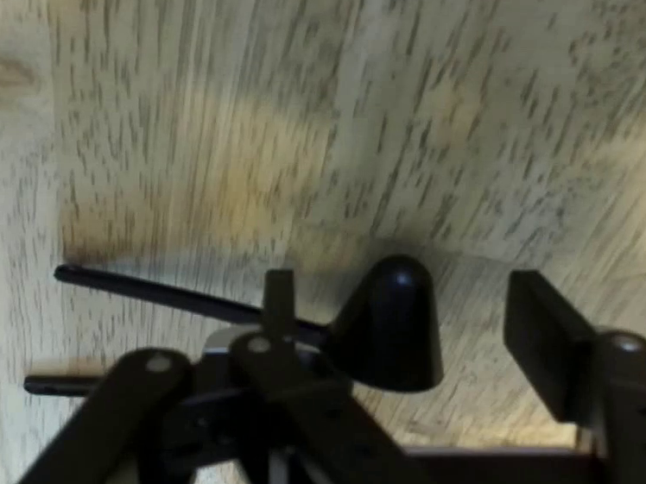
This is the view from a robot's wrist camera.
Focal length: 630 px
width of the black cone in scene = 1 in
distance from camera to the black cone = 7 in
